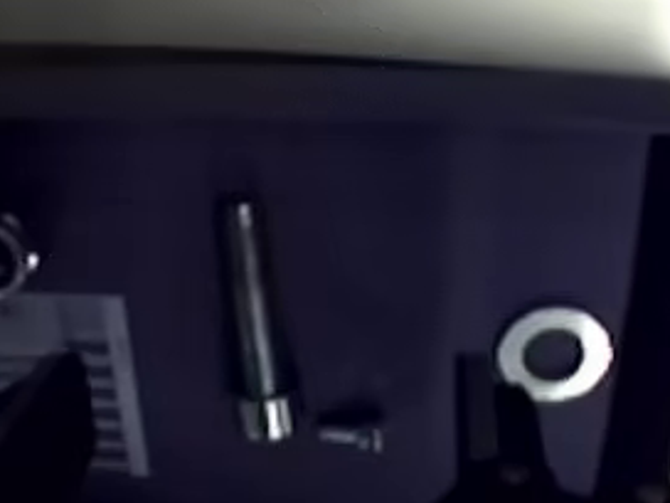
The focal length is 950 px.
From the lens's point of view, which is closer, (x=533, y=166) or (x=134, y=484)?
(x=533, y=166)

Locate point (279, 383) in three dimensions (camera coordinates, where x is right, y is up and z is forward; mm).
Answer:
(-11, -27, 193)

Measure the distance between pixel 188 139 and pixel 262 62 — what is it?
0.81 inches

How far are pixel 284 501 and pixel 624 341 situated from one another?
89 mm

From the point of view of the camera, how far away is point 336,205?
18.6cm

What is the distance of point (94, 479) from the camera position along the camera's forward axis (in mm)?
225

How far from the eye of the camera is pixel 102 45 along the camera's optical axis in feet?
0.595

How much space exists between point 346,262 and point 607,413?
2.69 inches

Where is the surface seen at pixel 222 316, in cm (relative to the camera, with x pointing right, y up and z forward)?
(-2.4, -1.4, 19.7)

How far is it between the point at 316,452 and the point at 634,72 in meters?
0.109

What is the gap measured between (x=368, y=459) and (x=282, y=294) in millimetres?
46

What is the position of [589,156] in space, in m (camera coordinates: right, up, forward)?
(0.049, 0.018, 0.177)

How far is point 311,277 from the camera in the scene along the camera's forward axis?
0.194m

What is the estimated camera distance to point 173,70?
17.1 cm

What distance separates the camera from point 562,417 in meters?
0.205

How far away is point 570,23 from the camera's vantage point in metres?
0.171

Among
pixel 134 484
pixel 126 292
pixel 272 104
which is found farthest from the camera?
pixel 134 484

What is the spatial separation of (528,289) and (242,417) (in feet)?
0.212

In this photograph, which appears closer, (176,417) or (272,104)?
(272,104)

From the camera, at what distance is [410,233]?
18.8 cm

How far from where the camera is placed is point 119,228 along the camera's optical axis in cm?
19.2

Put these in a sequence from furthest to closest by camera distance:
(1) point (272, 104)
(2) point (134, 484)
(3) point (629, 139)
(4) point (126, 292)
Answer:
(2) point (134, 484) > (4) point (126, 292) > (3) point (629, 139) > (1) point (272, 104)
